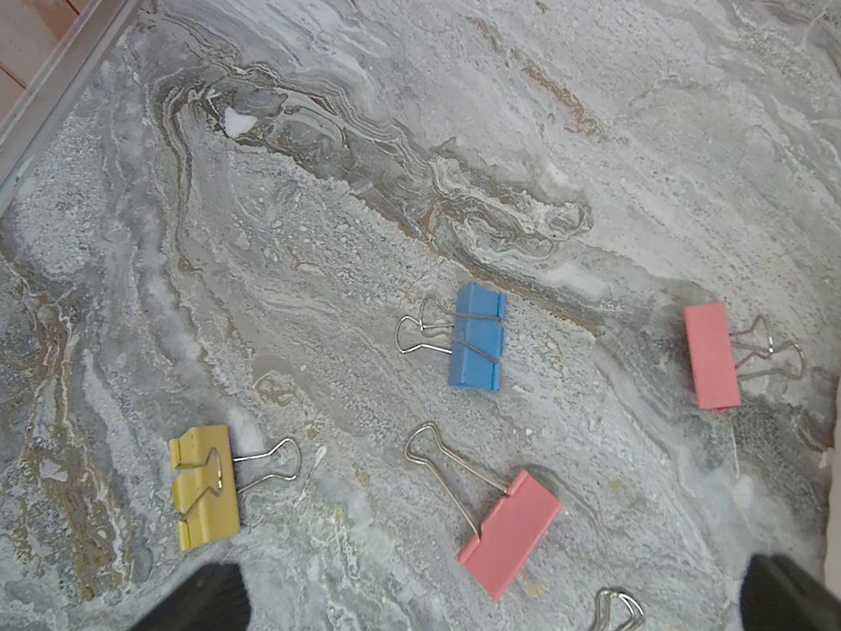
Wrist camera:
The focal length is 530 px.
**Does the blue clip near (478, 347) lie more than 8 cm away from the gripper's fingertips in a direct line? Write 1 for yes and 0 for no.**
1

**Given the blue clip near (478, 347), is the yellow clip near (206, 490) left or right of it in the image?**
left

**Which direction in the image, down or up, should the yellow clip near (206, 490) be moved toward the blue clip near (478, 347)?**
up

